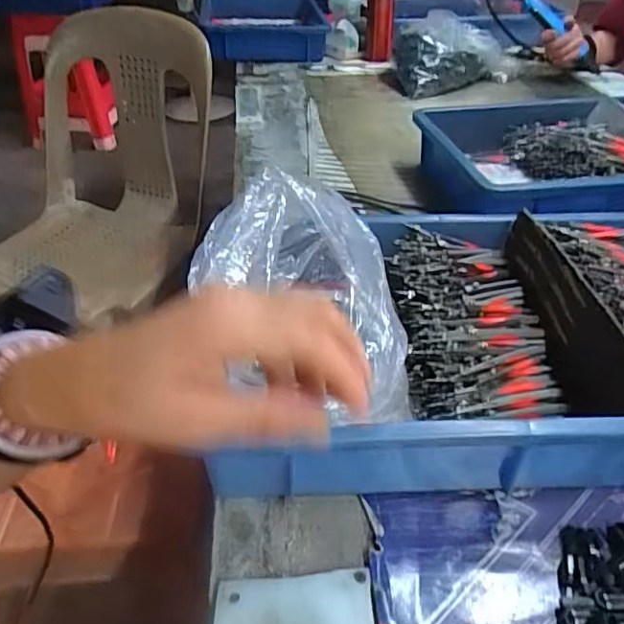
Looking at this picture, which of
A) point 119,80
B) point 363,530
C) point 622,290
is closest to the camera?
point 363,530

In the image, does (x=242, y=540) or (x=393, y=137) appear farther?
(x=393, y=137)

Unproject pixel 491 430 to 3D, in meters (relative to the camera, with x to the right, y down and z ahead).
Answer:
(0.110, 0.073, 0.347)

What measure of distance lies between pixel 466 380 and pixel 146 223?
1034 mm

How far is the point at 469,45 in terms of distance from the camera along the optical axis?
3.708 ft

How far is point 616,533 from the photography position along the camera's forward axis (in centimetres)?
36.8

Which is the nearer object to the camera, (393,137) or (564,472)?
(564,472)

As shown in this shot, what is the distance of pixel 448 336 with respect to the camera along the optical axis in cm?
44.6

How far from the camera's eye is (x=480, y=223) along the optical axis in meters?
0.571

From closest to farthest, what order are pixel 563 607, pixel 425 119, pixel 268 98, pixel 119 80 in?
pixel 563 607, pixel 425 119, pixel 268 98, pixel 119 80

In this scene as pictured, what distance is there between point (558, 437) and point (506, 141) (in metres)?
0.605

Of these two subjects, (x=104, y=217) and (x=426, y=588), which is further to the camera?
(x=104, y=217)

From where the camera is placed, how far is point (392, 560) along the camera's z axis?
36.2cm

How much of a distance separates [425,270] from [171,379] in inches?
13.12

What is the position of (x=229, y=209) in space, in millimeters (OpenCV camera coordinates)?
(-63, -78, 444)

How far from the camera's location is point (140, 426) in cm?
23.5

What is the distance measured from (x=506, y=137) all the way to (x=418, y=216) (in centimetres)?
36.5

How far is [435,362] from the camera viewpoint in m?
0.439

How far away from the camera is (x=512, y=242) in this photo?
1.792 feet

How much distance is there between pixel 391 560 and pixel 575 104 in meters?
0.753

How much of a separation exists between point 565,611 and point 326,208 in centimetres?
32.0

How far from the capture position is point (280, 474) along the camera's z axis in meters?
0.377

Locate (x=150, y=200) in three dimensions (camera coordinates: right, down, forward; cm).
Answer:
(-35.6, -24.4, 128.5)
